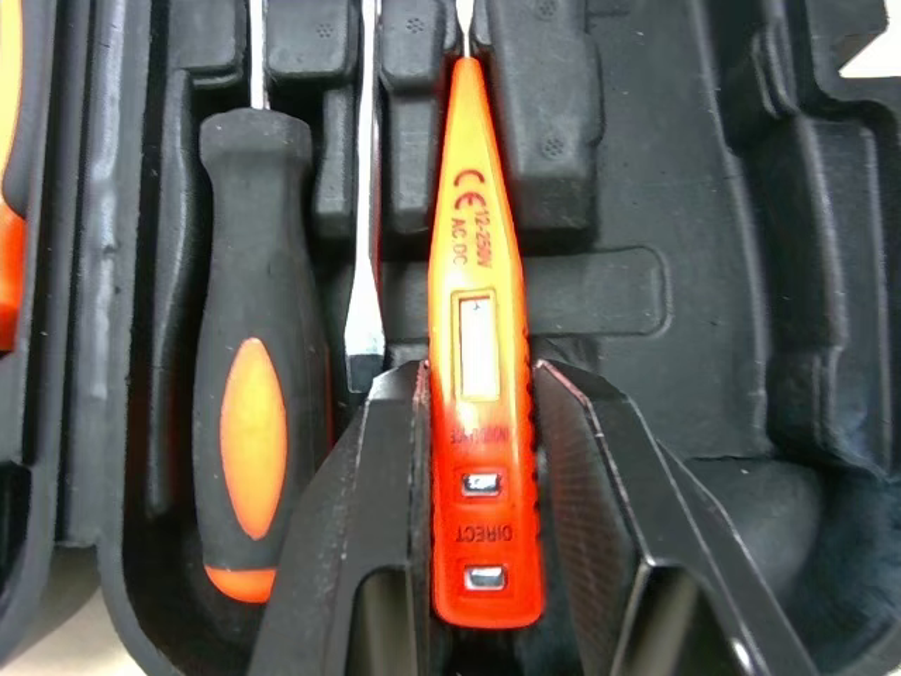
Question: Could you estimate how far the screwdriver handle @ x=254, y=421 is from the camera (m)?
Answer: 0.090

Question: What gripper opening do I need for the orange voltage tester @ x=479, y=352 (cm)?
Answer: 1.7

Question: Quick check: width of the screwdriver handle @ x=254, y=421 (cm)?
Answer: 2.1

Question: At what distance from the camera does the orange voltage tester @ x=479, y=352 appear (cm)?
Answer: 9.7

